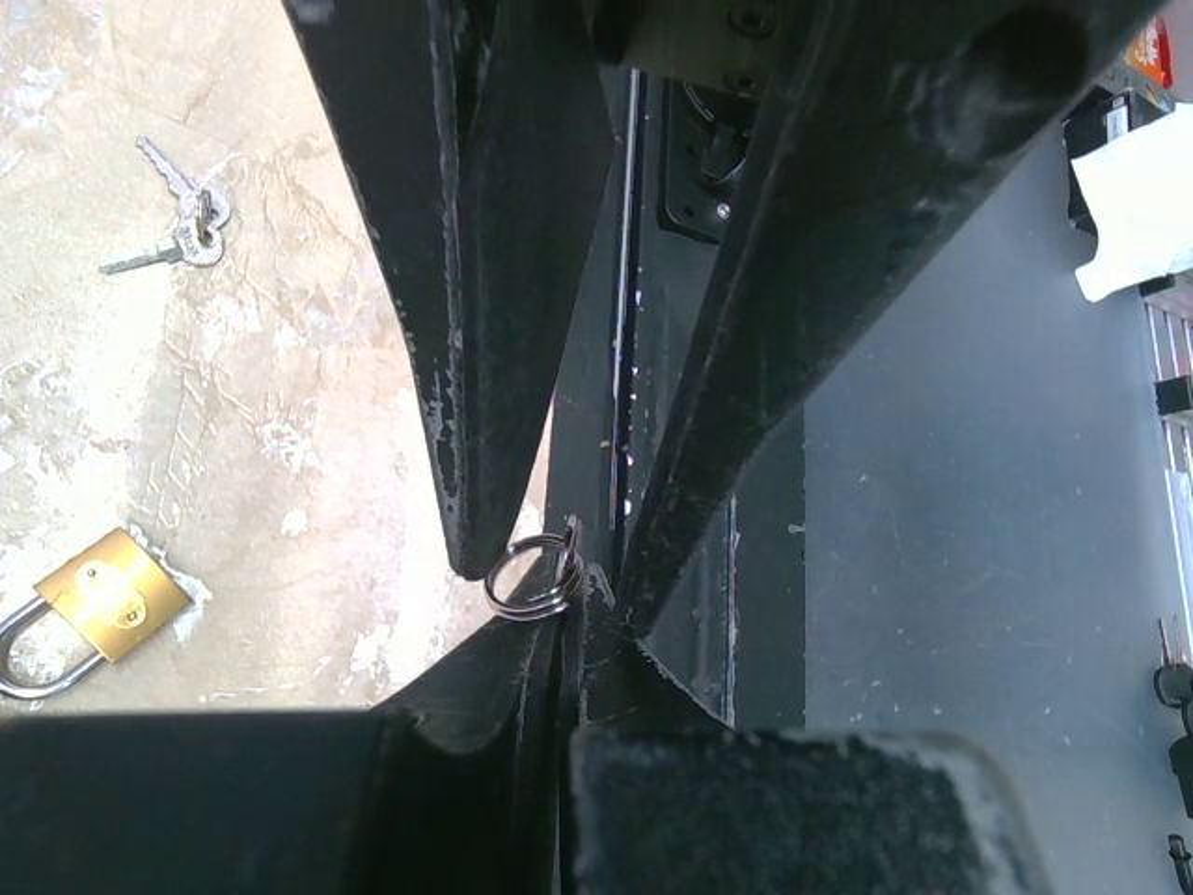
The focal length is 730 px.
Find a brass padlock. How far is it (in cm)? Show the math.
Position in the image: (114, 595)
Edges: (44, 578), (104, 659)
Apparent span = √((104 − 44)² + (659 − 578)²) = 101 px
Real span ≈ 3.3 cm
Depth = focal length × real span / apparent span = 730 × 3.3 / 101 = 23.9 cm
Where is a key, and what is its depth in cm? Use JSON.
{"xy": [183, 187], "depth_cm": 29.6}
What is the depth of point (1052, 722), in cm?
47.3
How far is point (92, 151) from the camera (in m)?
0.28
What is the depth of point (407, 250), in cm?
7.2
